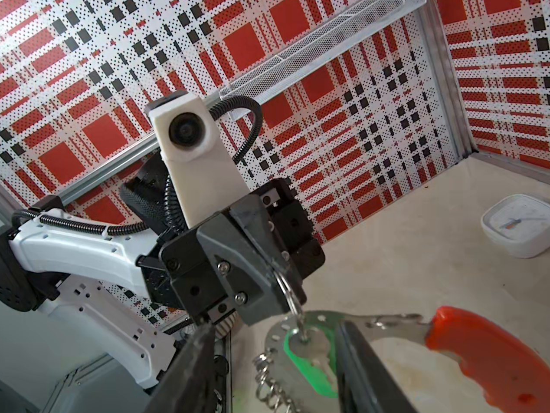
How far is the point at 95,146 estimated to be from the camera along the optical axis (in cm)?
65.0

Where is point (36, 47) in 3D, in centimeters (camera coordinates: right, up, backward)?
(-47.9, 30.0, -55.9)

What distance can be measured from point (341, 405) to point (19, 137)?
0.801m

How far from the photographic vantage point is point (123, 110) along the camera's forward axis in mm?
630

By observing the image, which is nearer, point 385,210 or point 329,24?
point 329,24

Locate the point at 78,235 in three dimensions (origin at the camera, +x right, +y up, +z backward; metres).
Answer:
(-0.245, -0.032, -0.366)

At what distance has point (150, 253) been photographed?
33.4 cm

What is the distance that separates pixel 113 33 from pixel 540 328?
854 millimetres

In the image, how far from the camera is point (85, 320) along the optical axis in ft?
1.372

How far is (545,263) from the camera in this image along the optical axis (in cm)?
45.8

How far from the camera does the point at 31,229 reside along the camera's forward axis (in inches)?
14.92

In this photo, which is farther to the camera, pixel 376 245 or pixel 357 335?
pixel 376 245

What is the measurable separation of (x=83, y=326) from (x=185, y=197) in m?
0.344

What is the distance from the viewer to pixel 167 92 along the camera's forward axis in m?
0.630

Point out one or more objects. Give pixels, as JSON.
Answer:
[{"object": "keyring", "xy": [319, 353]}]

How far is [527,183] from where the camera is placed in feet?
1.920

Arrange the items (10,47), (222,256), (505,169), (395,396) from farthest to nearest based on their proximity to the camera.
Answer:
(505,169)
(10,47)
(222,256)
(395,396)

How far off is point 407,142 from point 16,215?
81.8cm
